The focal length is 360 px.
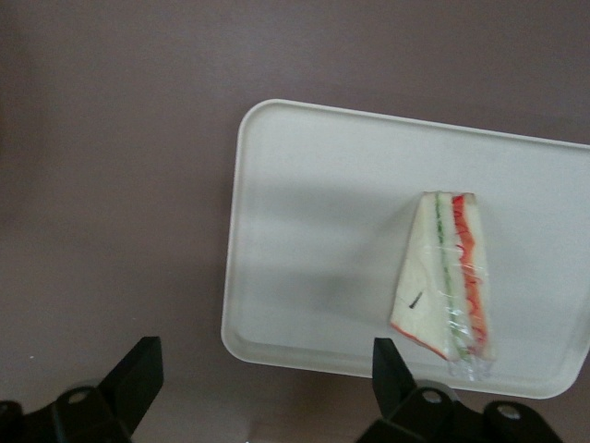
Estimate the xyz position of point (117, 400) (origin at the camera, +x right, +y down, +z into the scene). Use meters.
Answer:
(-0.056, 0.057, 0.112)

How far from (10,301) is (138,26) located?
0.315m

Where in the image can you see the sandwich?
[447,278]

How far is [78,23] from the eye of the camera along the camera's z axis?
308 millimetres

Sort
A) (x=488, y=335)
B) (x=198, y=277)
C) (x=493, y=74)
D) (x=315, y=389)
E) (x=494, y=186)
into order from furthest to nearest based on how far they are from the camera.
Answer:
1. (x=315, y=389)
2. (x=198, y=277)
3. (x=494, y=186)
4. (x=493, y=74)
5. (x=488, y=335)

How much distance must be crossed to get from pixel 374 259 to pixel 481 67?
0.194 metres

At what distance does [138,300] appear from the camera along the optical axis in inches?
14.88

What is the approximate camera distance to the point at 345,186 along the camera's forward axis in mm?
335

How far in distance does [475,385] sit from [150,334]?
14.20 inches

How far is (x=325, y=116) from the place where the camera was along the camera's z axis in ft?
1.047

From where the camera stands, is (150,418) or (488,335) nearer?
(488,335)

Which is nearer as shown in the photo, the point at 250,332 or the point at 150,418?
the point at 250,332

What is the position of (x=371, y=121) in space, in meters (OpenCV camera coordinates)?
(0.068, -0.089, 0.319)

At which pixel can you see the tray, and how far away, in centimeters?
[313, 232], 34.9 centimeters

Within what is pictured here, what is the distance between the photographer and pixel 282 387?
403 mm

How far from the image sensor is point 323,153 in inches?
12.90

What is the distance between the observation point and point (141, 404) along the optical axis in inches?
5.05

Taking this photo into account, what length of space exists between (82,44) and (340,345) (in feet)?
1.230

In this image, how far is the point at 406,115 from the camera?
318 millimetres
